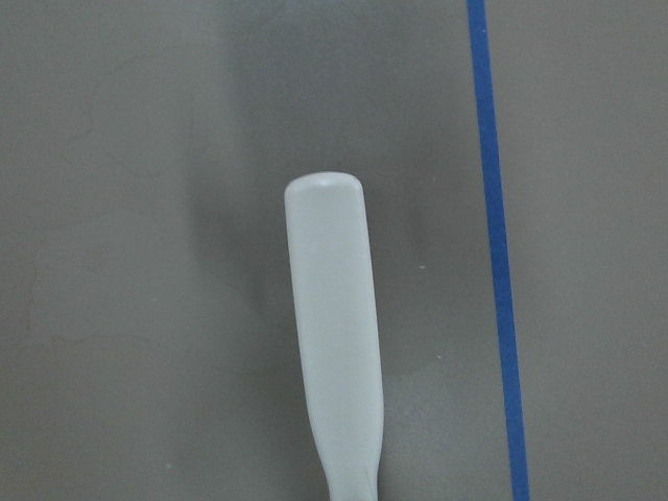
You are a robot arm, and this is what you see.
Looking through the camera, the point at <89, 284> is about 288 mm away.
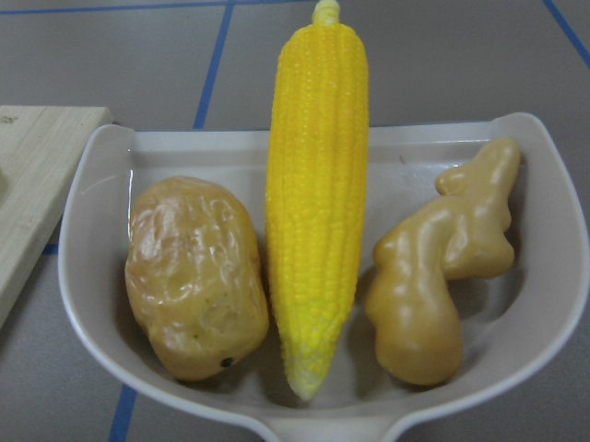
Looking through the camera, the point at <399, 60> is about 458 mm away.
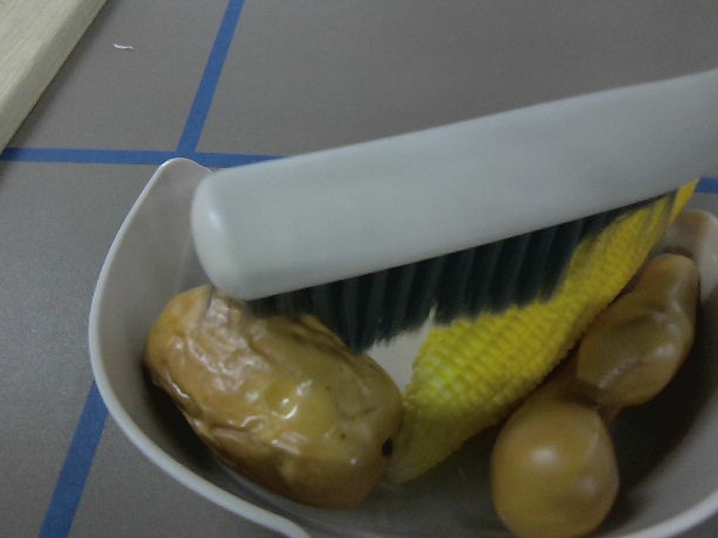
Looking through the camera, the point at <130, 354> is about 190 mm away.
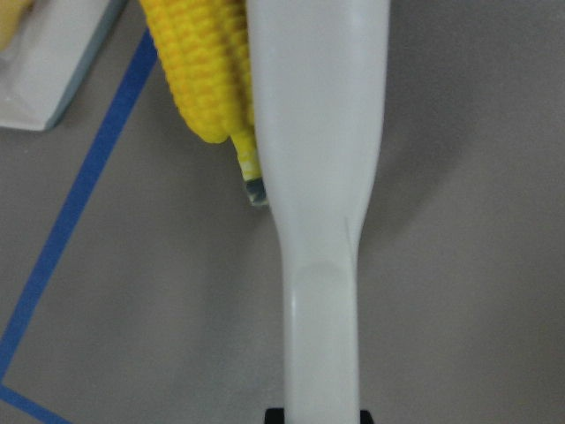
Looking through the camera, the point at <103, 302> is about 225 mm away.
